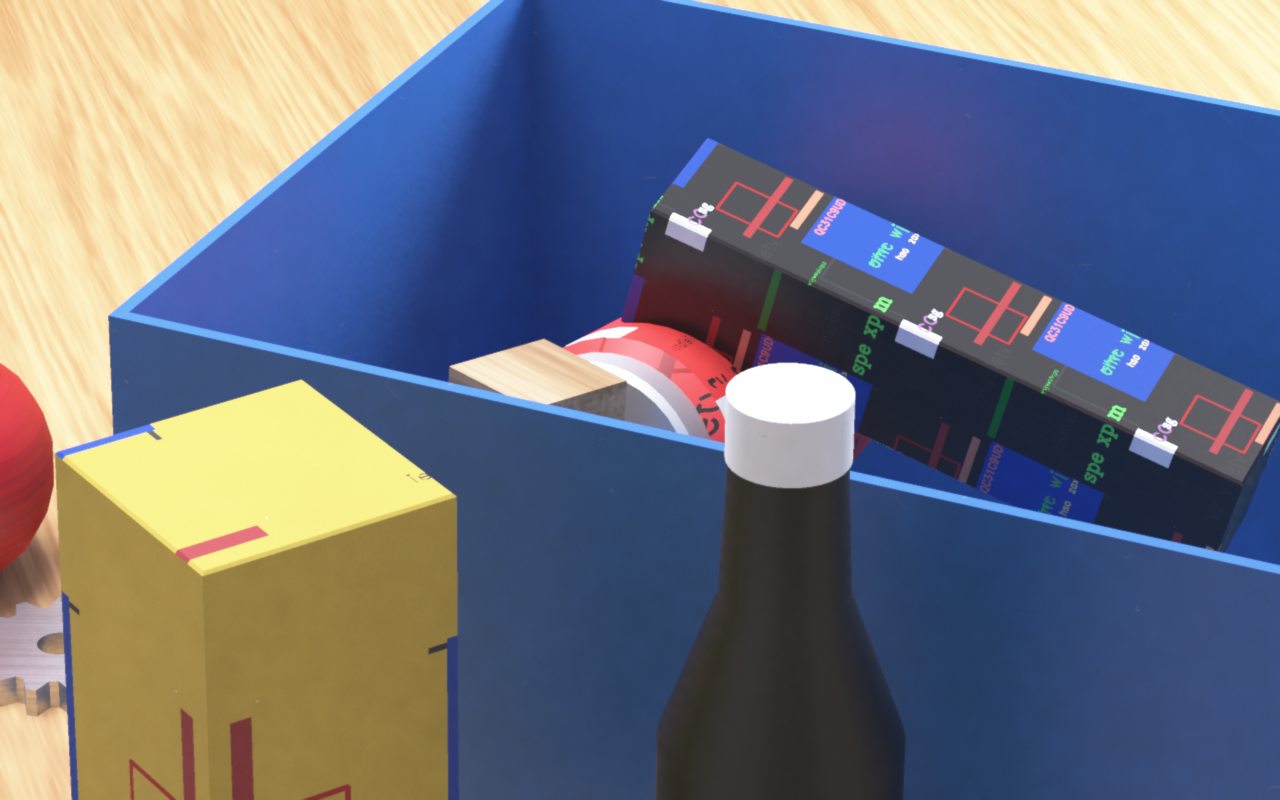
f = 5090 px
The distance from the camera to the box located at 953,356 is 1.4m.
The surface at 746,161 appears at a camera distance of 1.4m.
Judging by eye, the surface at 405,789 is 1.2m from the camera.
Relative to the camera, the surface at 123,76 sits at a depth of 1.9m.
The z-distance from the camera to the surface at 462,420 is 1.3m.
From the lens, the surface at 622,578 is about 1.3m away.
